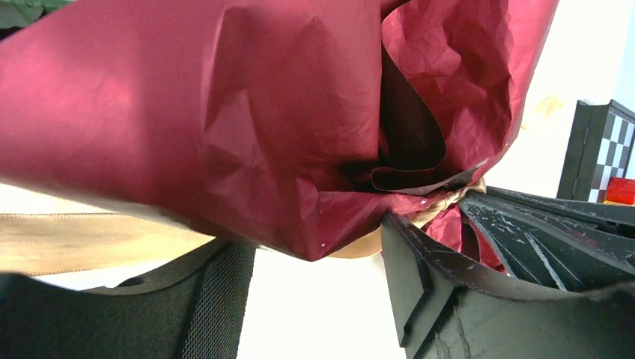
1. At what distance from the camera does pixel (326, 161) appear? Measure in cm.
11.3 centimetres
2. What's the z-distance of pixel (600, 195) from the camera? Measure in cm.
47.2 centimetres
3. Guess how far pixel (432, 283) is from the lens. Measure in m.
0.084 metres
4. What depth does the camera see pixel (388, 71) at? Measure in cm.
12.9 centimetres
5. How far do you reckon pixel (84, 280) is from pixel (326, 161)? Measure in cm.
12.8 centimetres
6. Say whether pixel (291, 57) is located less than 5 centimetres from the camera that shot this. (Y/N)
N
